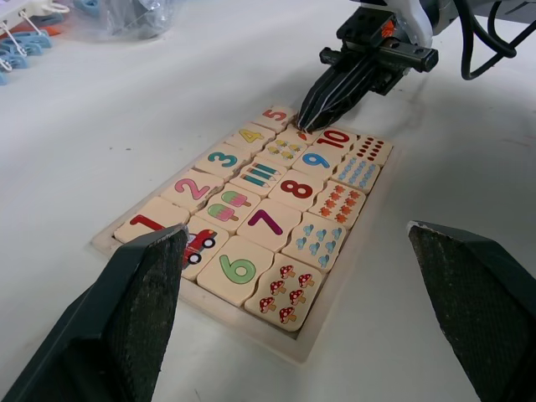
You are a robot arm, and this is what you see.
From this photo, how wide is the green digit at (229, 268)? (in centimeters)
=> 1.7
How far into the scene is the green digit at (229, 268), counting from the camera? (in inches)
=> 6.6
